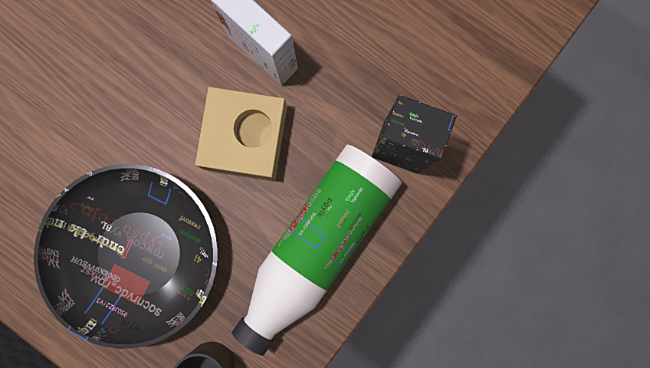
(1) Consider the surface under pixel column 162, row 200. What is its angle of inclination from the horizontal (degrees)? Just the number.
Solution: 29
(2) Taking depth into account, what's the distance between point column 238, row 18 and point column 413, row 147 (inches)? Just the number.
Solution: 5.8
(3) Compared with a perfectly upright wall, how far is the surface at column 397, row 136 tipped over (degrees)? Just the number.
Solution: 90
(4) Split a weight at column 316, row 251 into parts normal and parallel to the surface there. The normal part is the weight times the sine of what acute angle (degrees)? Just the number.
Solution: 85
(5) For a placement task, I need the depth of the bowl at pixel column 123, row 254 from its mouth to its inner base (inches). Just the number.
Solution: 1.3
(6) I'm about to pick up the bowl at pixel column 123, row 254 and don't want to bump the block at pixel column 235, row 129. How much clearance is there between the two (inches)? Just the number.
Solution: 0.6
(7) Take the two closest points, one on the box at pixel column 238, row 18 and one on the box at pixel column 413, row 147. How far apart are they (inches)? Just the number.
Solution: 3.3
